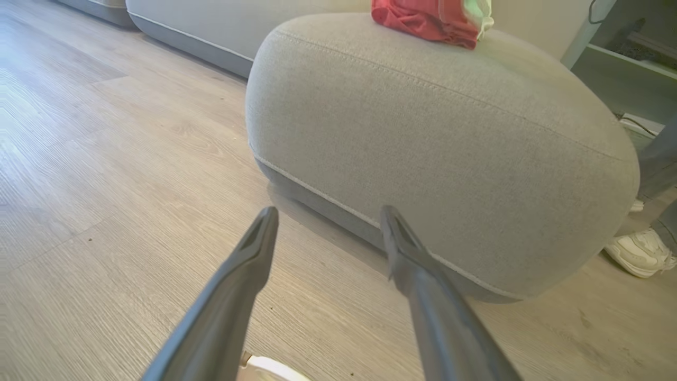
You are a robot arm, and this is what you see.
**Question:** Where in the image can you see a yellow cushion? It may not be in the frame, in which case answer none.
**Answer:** none

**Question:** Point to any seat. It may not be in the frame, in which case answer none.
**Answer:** [449, 159]

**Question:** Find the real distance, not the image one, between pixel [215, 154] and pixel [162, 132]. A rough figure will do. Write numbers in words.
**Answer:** Seventeen centimetres

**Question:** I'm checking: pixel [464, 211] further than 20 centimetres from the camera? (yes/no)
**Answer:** Yes

